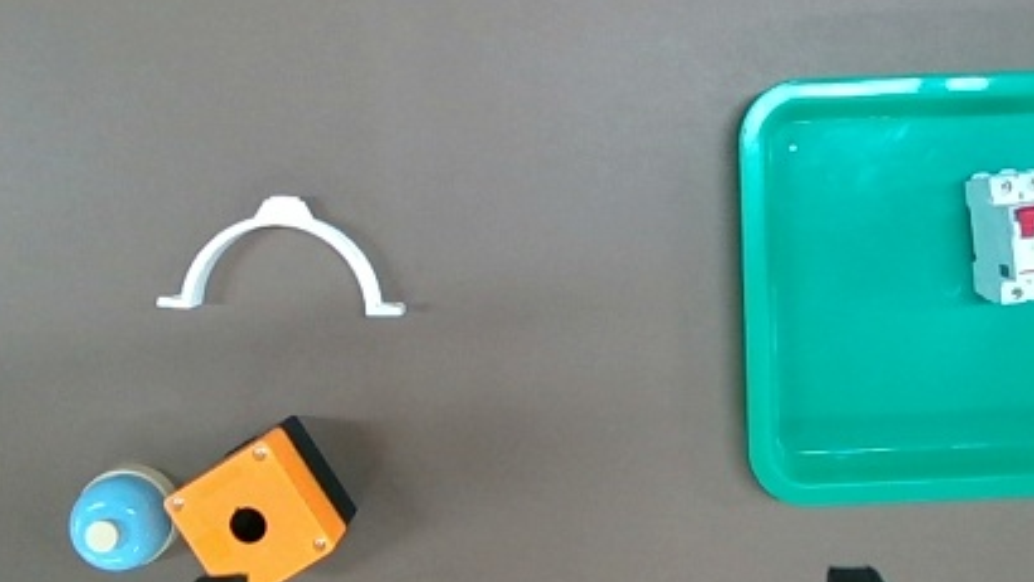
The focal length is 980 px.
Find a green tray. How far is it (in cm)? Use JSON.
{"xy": [896, 386], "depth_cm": 62.9}
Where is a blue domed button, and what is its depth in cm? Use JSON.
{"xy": [124, 530], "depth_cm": 59.1}
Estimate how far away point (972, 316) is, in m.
0.626
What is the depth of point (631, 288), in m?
0.623
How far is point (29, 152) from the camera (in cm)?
61.3
